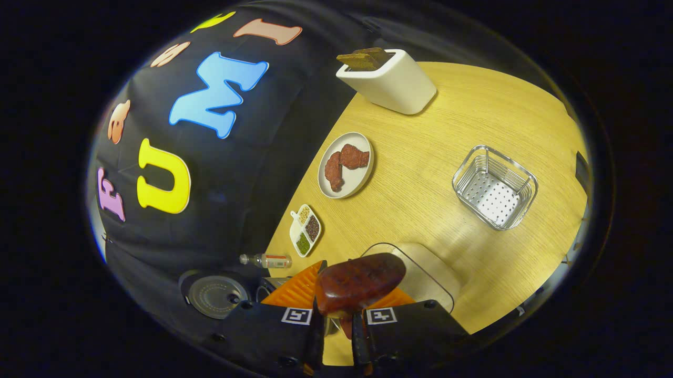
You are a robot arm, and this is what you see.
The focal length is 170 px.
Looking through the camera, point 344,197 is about 17 in away.
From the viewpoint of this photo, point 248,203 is 26 in away.
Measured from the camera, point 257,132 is 21 in away.
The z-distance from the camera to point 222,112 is 17 in.
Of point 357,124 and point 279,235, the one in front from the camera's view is point 357,124.
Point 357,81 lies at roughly 11 in from the camera.
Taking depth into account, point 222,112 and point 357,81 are 19 in apart.
